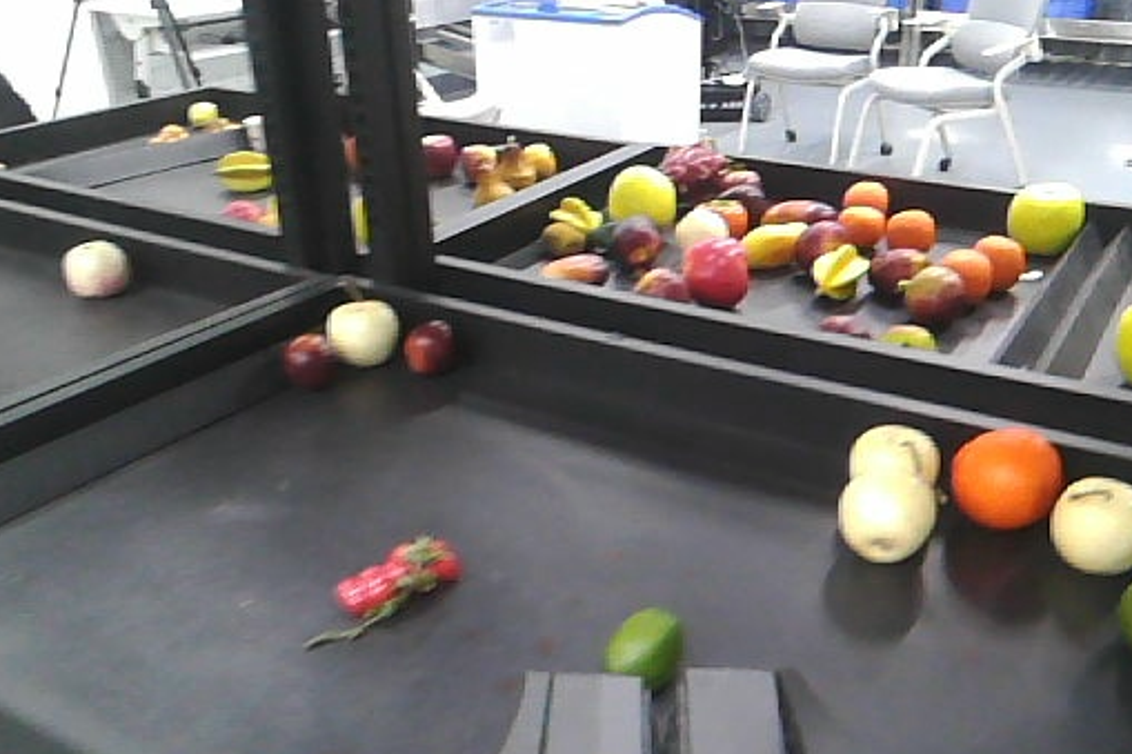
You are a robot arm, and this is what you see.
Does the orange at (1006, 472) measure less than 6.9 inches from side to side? yes
